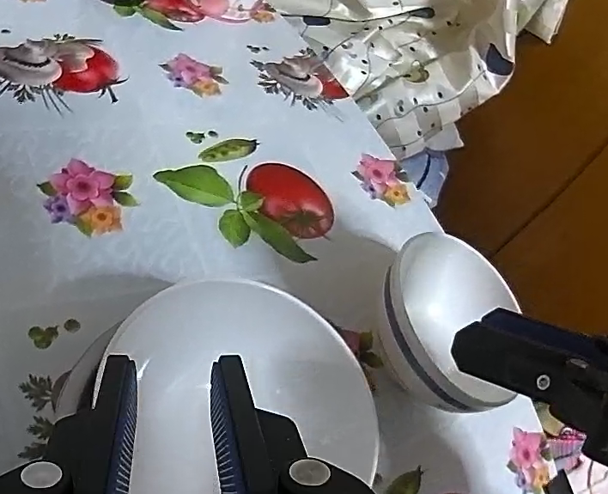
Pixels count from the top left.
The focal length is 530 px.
**Question:** Between point (234,454) and point (586,229), how far is it? Report lengths in cm. Number only.
**Answer:** 102.0

**Question:** Estimate depth: point (588,71). Report lengths in cm. Number only.
**Answer:** 87.2

**Question:** In this picture, how far from the camera is point (586,229)? Report lengths in cm. Number only.
**Answer:** 92.9

